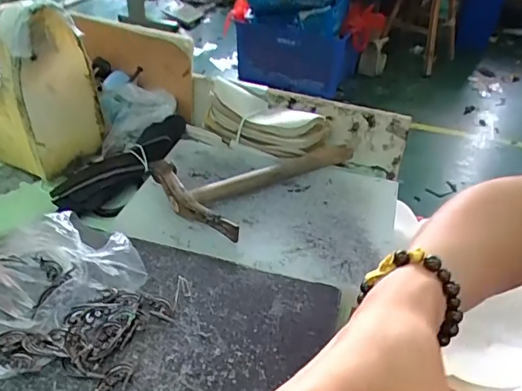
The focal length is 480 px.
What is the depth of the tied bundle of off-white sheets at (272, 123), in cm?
64.4
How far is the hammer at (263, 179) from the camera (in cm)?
59.6
